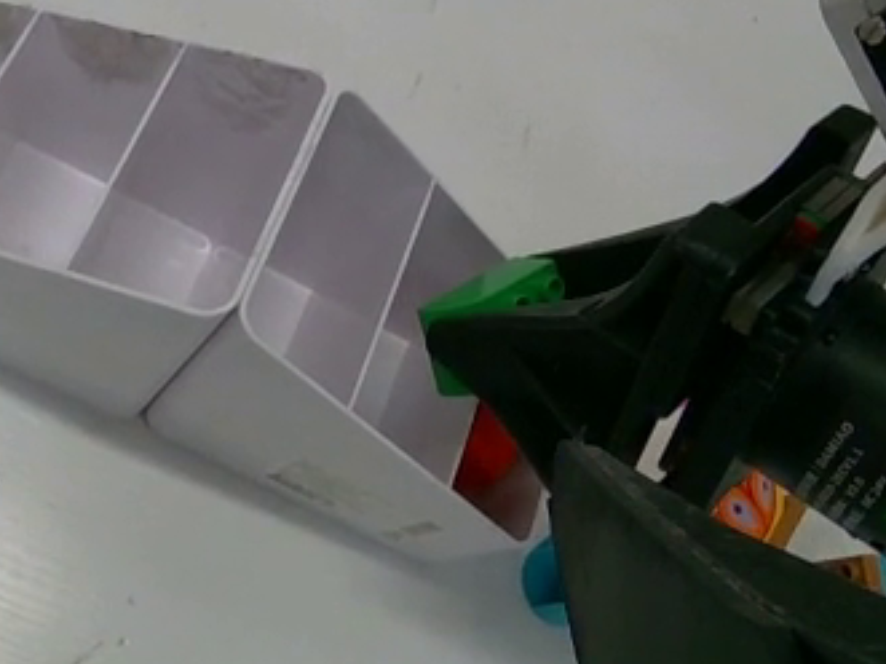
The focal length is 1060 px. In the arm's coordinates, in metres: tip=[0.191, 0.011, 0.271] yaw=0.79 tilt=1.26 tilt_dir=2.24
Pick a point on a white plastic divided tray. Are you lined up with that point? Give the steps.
White plastic divided tray: at (68, 194)
Where the gripper would land if lowered straight down: (18, 625)
Offset right in the picture ~ 0.001 m
Offset up in the picture ~ 0.172 m
Picture right, in the arm's axes = (cos(yaw), sin(yaw)) = (cos(0.79), sin(0.79)) = (0.704, 0.710)
Picture up, in the arm's axes = (-sin(yaw), cos(yaw)) = (-0.710, 0.704)
Move = offset right * picture right + offset up * picture up = 0.001 * (0.704, 0.710) + 0.172 * (-0.710, 0.704) = (-0.121, 0.122) m
New position = tip + move = (0.191, 0.011) + (-0.121, 0.122) = (0.070, 0.133) m
Length of the move = sqrt((-0.121)**2 + 0.122**2) = 0.172 m
Lined up (within 0.02 m)? 0.172 >= 0.02, so no
